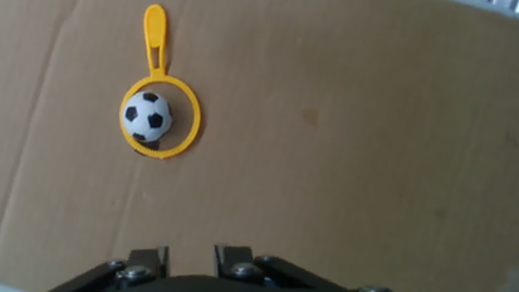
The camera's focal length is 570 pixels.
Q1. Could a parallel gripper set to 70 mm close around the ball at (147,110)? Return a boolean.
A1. True

